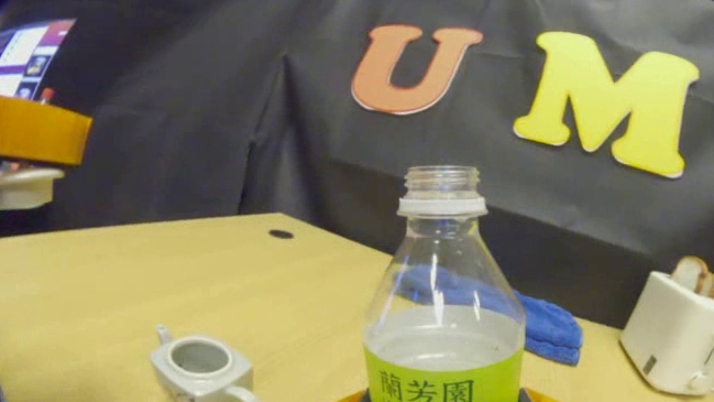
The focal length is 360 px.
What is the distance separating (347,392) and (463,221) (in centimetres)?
25.8

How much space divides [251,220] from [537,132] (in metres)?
0.752

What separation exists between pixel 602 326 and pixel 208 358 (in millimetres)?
676

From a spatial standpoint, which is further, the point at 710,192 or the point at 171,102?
the point at 171,102

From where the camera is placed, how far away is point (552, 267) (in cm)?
60.5

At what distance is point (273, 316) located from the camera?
0.436 meters

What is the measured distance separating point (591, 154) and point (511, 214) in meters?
0.220

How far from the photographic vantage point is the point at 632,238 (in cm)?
51.1

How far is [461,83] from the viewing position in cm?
77.8

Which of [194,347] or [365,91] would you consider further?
[365,91]

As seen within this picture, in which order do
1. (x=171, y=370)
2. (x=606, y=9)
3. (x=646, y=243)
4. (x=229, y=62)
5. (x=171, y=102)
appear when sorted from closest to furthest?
(x=171, y=370)
(x=646, y=243)
(x=606, y=9)
(x=171, y=102)
(x=229, y=62)

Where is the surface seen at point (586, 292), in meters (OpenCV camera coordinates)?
(0.441, 0.199, 0.558)

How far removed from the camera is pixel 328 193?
0.954m

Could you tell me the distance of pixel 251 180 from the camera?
115.8 centimetres

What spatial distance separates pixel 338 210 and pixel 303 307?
18.74 inches

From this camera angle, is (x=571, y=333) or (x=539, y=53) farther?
(x=539, y=53)

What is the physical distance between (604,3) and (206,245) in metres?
1.102

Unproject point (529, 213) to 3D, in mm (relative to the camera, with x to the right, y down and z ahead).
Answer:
(342, 23, 642)

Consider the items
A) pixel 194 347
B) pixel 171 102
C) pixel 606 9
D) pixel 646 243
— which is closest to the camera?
pixel 194 347

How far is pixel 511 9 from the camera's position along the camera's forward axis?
730mm

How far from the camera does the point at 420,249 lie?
119 millimetres

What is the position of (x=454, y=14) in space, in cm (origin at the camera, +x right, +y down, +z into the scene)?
(22.4, -58.8, 82.0)

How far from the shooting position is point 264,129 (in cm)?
115.2
